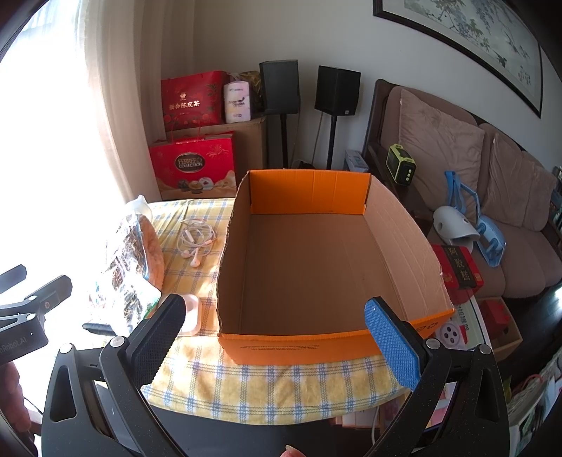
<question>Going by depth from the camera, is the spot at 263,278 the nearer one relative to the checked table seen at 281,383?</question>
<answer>no</answer>
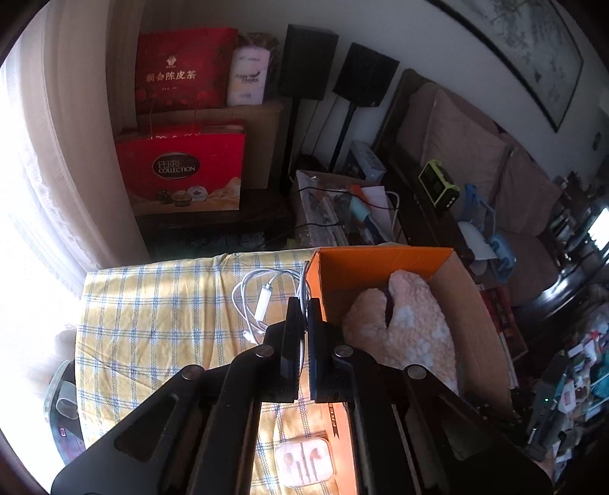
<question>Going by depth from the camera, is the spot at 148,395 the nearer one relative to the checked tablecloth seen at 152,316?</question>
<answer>yes</answer>
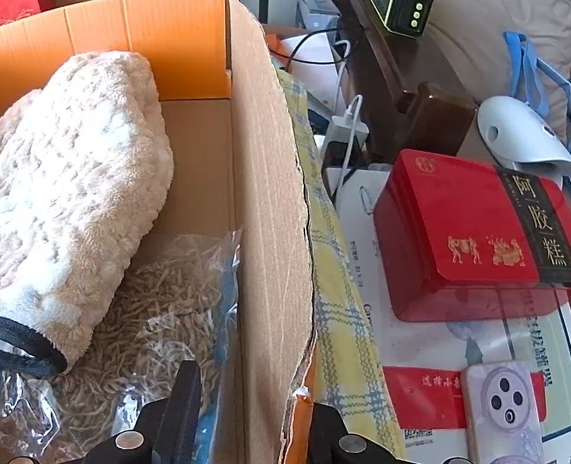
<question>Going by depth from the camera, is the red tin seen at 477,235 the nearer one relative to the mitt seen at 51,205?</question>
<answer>no</answer>
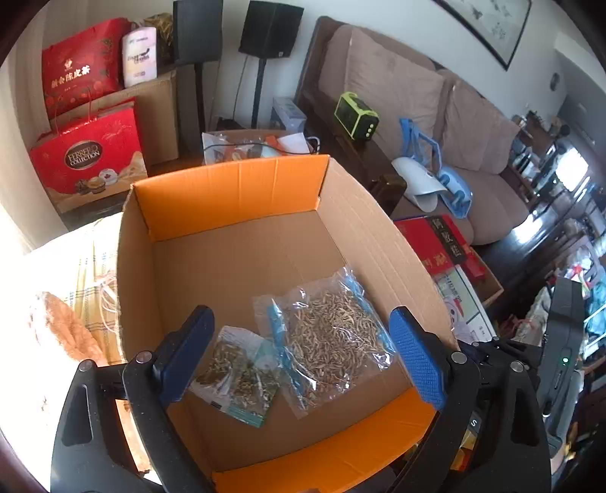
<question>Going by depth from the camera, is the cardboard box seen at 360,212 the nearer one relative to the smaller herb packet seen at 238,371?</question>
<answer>no</answer>
